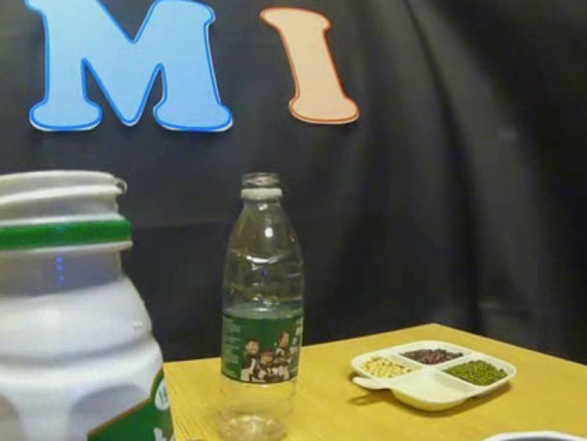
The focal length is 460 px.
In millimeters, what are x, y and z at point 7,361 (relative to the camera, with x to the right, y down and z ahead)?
(-55, 33, 74)

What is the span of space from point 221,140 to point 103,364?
2.444 ft

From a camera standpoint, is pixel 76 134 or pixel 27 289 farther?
pixel 76 134

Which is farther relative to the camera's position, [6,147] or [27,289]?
[6,147]

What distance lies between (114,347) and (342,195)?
0.88m

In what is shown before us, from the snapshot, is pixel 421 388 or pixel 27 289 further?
pixel 421 388

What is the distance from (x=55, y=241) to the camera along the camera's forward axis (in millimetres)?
85

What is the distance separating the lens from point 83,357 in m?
0.08

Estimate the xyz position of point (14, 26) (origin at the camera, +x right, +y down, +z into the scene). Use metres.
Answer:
(-0.403, -0.384, 0.593)

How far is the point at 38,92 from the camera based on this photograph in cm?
60.8

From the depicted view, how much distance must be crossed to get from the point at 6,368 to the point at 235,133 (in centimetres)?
77.6

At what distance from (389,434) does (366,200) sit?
0.70 metres

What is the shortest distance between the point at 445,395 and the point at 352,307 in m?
0.55

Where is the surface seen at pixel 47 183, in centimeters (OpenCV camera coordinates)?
(-5.2, -1.0, 8.9)

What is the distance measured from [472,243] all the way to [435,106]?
0.37 metres

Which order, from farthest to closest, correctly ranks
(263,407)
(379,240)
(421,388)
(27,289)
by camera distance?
(379,240) → (421,388) → (263,407) → (27,289)

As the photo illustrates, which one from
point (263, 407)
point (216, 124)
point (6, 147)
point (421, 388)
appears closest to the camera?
point (263, 407)

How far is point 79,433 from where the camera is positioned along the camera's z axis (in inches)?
2.94

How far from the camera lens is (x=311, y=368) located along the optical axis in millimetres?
496

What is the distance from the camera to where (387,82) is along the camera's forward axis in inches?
41.92

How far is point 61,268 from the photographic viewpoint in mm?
86

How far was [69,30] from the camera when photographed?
652 millimetres

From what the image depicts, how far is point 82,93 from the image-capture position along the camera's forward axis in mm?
653
